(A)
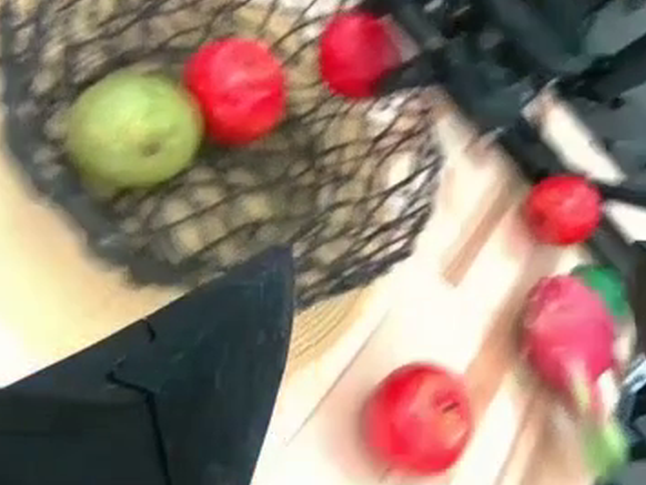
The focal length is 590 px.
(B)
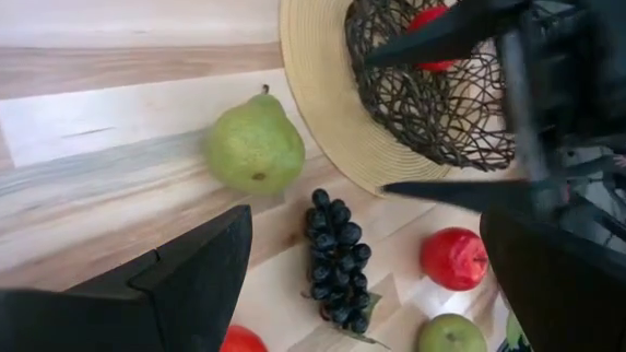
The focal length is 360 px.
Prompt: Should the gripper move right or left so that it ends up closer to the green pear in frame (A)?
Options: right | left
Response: left

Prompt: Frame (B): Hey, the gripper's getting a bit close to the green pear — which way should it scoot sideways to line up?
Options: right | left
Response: right

